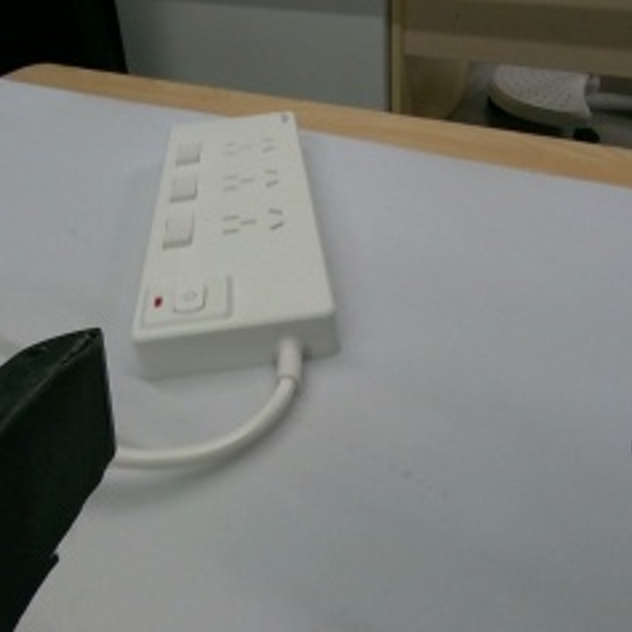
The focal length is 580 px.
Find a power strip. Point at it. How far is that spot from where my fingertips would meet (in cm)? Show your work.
Where the fingertips would meet: pixel (367, 356), depth: about 11.2 cm
Power strip: pixel (233, 294), depth: about 25.2 cm
Forward = object depth - fingertip depth = 25.2 - 11.2 = 14.0 cm
Right of the fingertips: about -4.7 cm
Down from the fingertips: about -1.6 cm
Straight-line distance = sqrt(forward^2 + right^2 + down^2) = sqrt(14.0^2 + (-4.7)^2 + (-1.6)^2) = 14.9 cm
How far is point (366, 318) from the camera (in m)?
0.271
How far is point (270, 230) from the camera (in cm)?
28.7
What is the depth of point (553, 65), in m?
1.300
